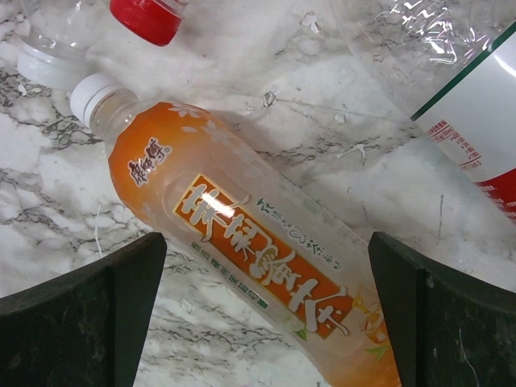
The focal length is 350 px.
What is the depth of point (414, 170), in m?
0.181
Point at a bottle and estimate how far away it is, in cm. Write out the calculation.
Position in the image: (198, 187)
Edge pixels: (210, 267), (285, 179)
Size in the image = sqrt((285 - 210)^2 + (267 - 179)^2) = 116 px
Actual size ≈ 5.1 cm
Distance = focal length * actual size / size in the image = 350 * 5.1 / 116 = 15.4 cm
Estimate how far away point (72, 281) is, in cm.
9.1
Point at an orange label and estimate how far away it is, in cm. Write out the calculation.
Position in the image: (262, 255)
Edge pixels: (188, 188), (343, 318)
Size in the image = sqrt((343 - 188)^2 + (318 - 188)^2) = 202 px
Actual size ≈ 8.4 cm
Distance = focal length * actual size / size in the image = 350 * 8.4 / 202 = 14.6 cm
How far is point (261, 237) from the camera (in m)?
0.145
